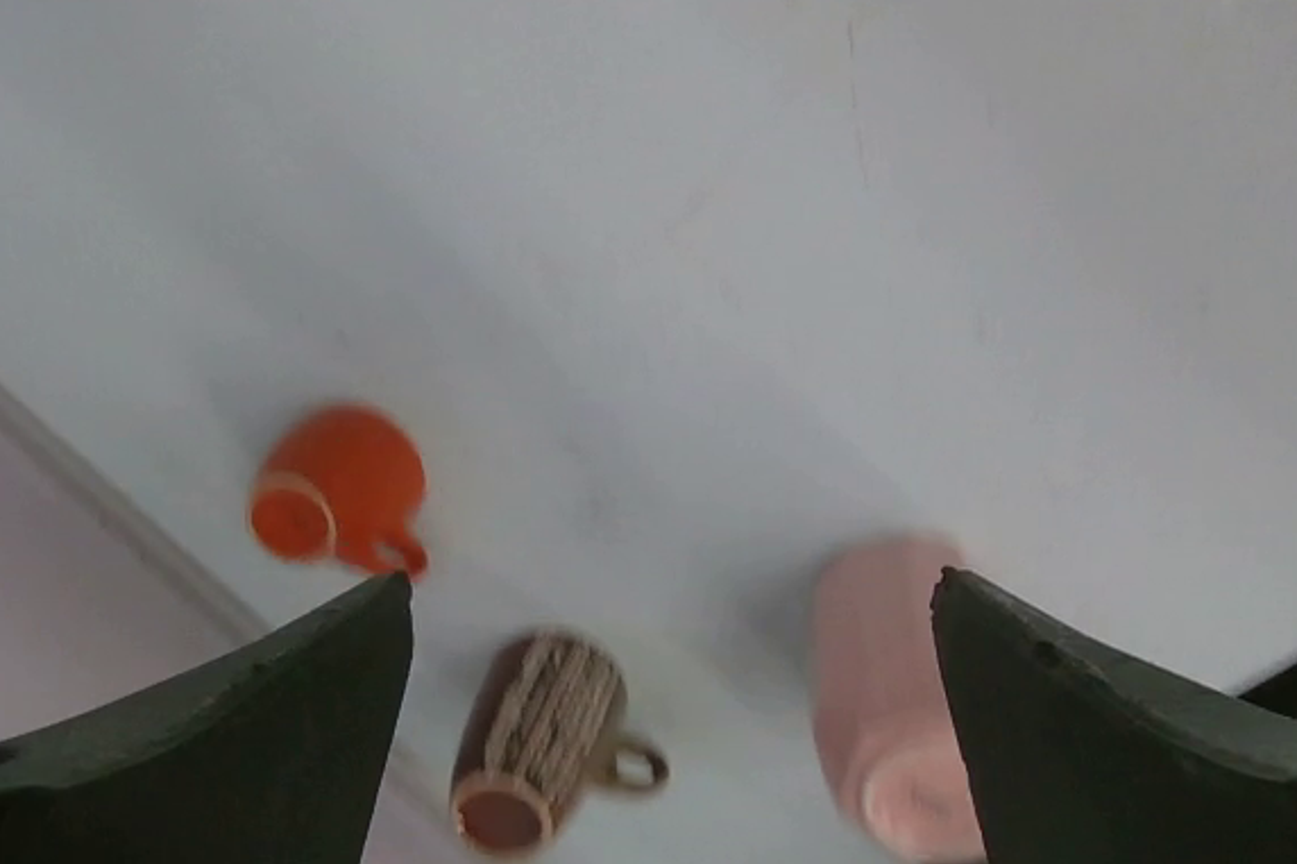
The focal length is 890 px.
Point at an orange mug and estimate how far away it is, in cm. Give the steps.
Location: (341, 486)
Endpoints: (259, 472), (422, 497)
Size in the image = √((422 − 259)² + (497 − 472)²) = 165 px
True size ≈ 6.7 cm
Depth = focal length × true size / size in the image = 890 × 6.7 / 165 = 36.1 cm
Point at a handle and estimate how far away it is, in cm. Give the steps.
Location: (633, 747)
Endpoints: (616, 793), (652, 747)
Size in the image = √((652 − 616)² + (793 − 747)²) = 58 px
True size ≈ 2.7 cm
Depth = focal length × true size / size in the image = 890 × 2.7 / 58 = 41.4 cm
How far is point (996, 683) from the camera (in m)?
0.119
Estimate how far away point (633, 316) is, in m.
0.349
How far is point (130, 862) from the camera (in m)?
0.073
